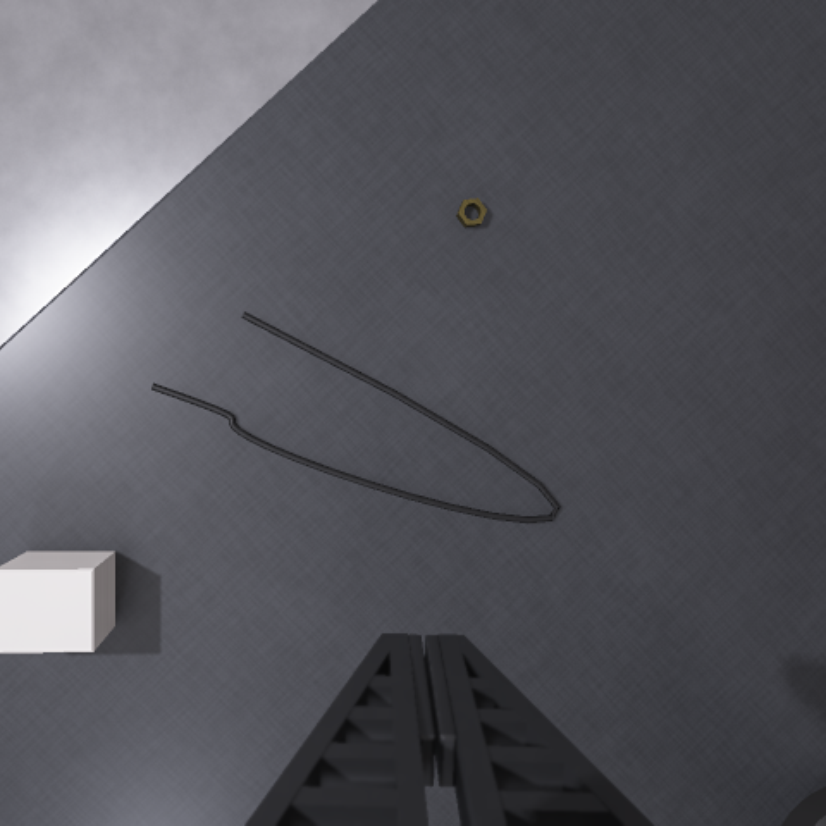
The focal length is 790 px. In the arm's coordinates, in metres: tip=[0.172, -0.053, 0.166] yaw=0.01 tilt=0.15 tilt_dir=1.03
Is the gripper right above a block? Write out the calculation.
Block: at (54, 601)
Spot straight below the gripper: (348, 488)
Gap right in the image ~ -0.133 m
Gap up in the image ~ -0.047 m
Image right, in the arm's axes = (cos(yaw), sin(yaw)) = (cos(0.01), sin(0.01)) = (1.000, 0.010)
Image up, in the arm's axes = (-sin(yaw), cos(yaw)) = (-0.010, 1.000)
Move = gap right * image right + gap up * image up = -0.133 * (1.000, 0.010) + (-0.047) * (-0.010, 1.000) = (-0.133, -0.048) m
Goal = tip + move = (0.172, -0.053) + (-0.133, -0.048) = (0.039, -0.101) m
Distance to move = sqrt((-0.133)**2 + (-0.048)**2) = 0.141 m
Lined up (within 0.02 m)? 0.141 >= 0.02, so no
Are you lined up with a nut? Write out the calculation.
Nut: at (477, 207)
Spot straight below the gripper: (348, 488)
Gap right in the image ~ 0.063 m
Gap up in the image ~ 0.144 m
Image right, in the arm's axes = (cos(yaw), sin(yaw)) = (cos(0.01), sin(0.01)) = (1.000, 0.010)
Image up, in the arm's axes = (-sin(yaw), cos(yaw)) = (-0.010, 1.000)
Move = gap right * image right + gap up * image up = 0.063 * (1.000, 0.010) + 0.144 * (-0.010, 1.000) = (0.062, 0.145) m
Goal = tip + move = (0.172, -0.053) + (0.062, 0.145) = (0.234, 0.092) m
Distance to move = sqrt(0.062**2 + 0.145**2) = 0.158 m
Lined up (within 0.02 m)? 0.158 >= 0.02, so no
